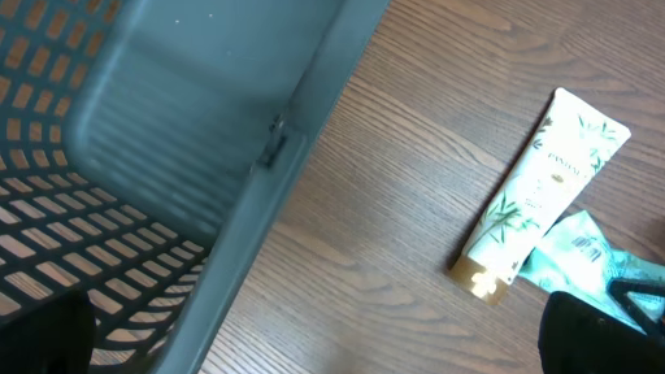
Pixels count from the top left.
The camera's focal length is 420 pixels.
side-to-side offset of the tube at pixel (578, 138) from fingertips
Approximately 24.9 cm right.

Left/right offset of the basket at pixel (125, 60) with respect to the end effector?
Roughly 20.6 cm left.

Along the approach axis only, how far from the fingertips to the basket?
Approx. 39.6 cm.

Tell me whether the jaws would still fall short of the tube at pixel (578, 138) once pushed 70 cm along their axis.
Nope.

